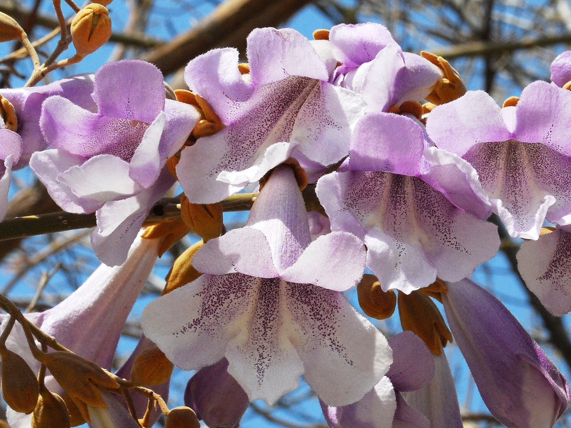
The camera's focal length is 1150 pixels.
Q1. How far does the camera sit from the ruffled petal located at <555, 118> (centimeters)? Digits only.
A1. 24.4

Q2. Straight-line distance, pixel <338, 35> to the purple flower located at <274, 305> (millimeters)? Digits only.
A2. 64

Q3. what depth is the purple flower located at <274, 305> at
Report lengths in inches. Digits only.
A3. 9.9

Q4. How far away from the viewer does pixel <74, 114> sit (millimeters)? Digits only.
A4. 245

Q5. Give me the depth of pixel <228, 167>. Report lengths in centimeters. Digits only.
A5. 25.3

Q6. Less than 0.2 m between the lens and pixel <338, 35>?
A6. nope

